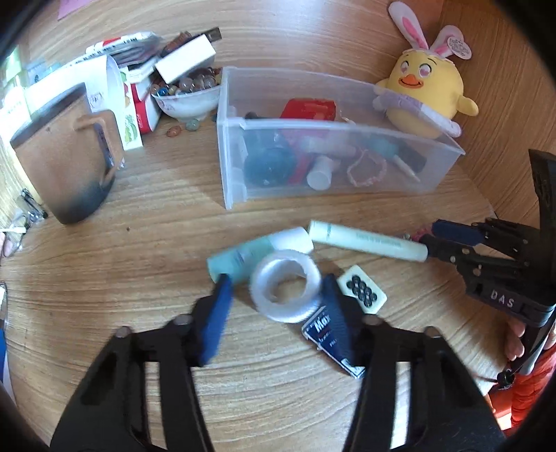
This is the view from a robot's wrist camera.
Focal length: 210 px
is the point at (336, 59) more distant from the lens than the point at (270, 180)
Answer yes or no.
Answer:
yes
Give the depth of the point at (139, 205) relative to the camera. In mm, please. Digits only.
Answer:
165
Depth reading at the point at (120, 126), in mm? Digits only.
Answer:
178
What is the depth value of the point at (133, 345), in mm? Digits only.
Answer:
58
